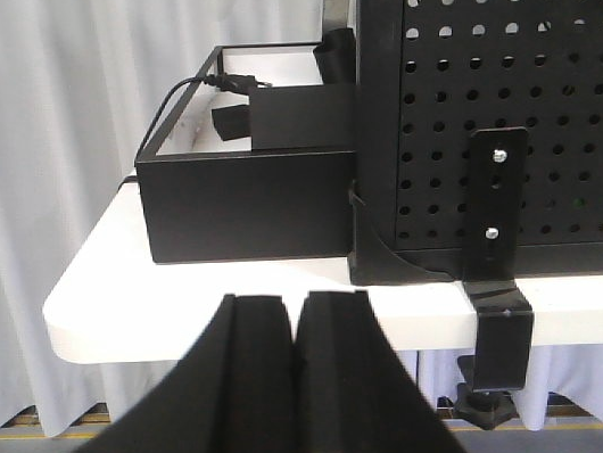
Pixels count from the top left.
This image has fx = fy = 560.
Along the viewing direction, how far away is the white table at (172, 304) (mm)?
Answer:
It's about 333 millimetres away.
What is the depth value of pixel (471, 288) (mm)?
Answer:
327 millimetres, roughly.
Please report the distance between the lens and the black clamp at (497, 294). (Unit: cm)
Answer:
32.1 centimetres from the camera.
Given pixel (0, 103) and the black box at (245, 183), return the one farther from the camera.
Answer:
Pixel (0, 103) is further away.
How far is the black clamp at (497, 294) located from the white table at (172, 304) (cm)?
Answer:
I'd say 18.7 centimetres.
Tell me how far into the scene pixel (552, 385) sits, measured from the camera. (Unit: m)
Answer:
Around 1.343 metres.
